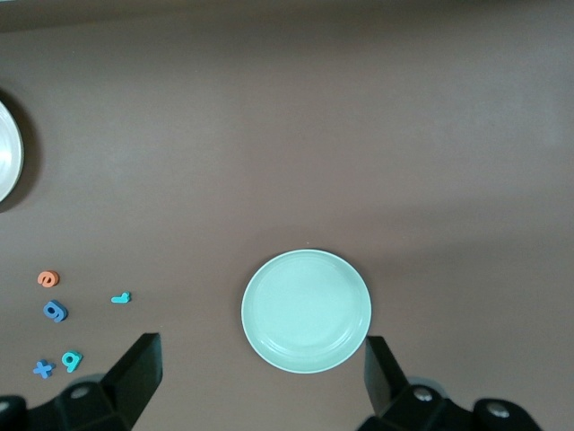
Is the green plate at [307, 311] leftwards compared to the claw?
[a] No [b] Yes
a

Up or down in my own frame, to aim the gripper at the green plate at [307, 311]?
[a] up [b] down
b

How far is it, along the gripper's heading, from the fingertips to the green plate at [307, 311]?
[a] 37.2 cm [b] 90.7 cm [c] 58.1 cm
a

